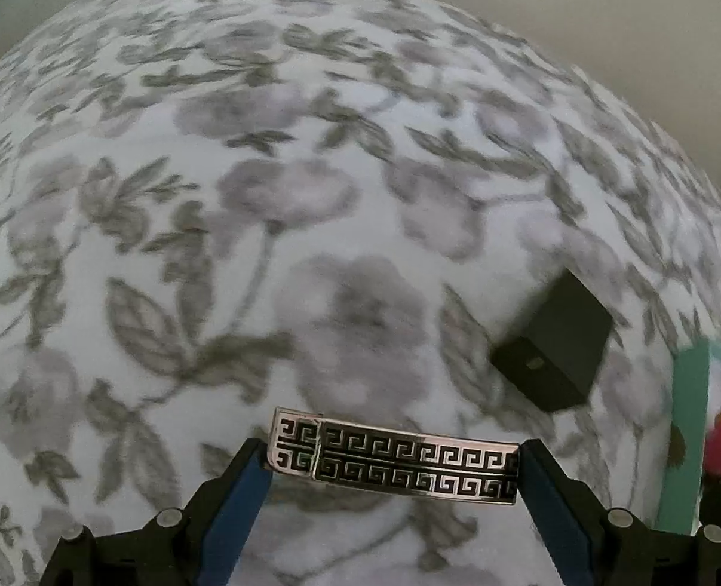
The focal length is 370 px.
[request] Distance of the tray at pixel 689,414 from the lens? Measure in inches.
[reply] around 5.4 in
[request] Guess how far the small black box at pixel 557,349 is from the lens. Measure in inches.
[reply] around 5.0 in
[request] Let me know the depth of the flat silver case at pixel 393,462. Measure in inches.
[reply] around 3.8 in
